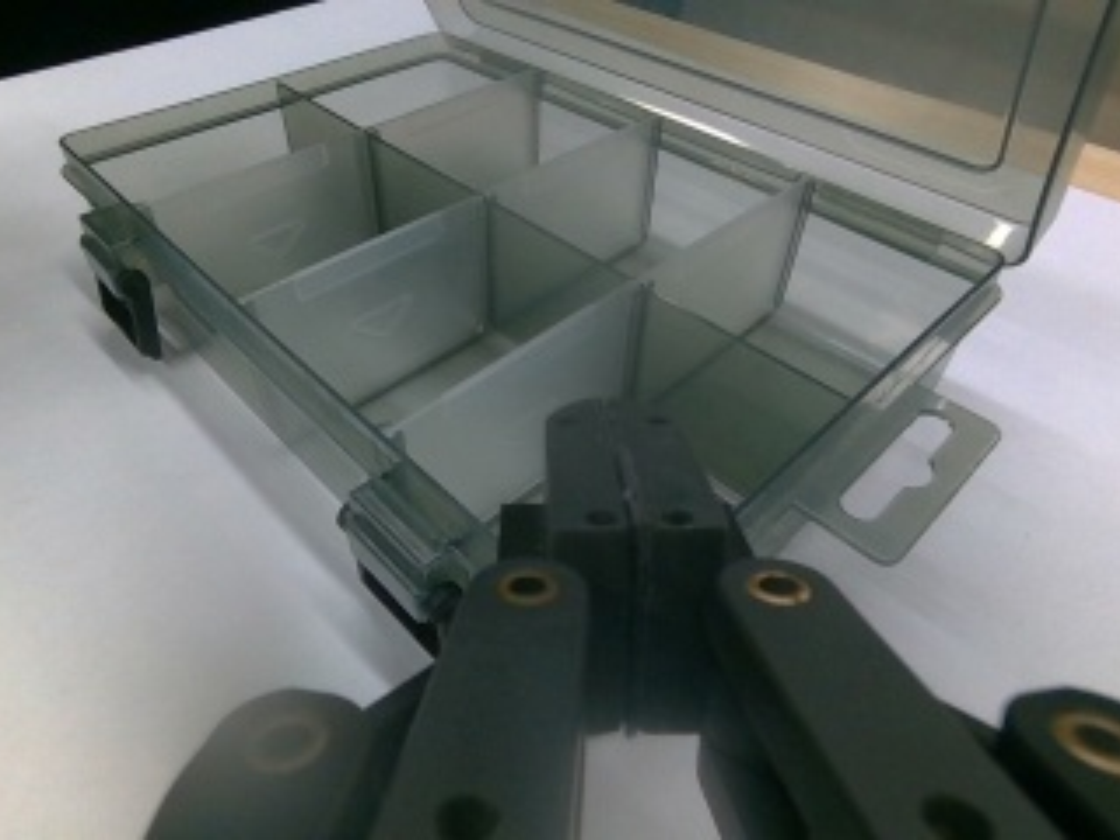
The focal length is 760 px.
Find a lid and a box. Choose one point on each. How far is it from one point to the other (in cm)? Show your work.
Lid: at (911, 96), depth: about 15.3 cm
Box: at (453, 232), depth: about 17.6 cm
Offset in the image plane: about 9.8 cm
Depth offset = 17.6 - 15.3 = 2.3 cm
Distance = sqrt(offset in the image plane^2 + depth offset^2) = sqrt(9.8^2 + 2.3^2) = 10.1 cm
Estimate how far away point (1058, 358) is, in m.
0.199
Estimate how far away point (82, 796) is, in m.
0.121
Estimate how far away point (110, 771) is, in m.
0.123
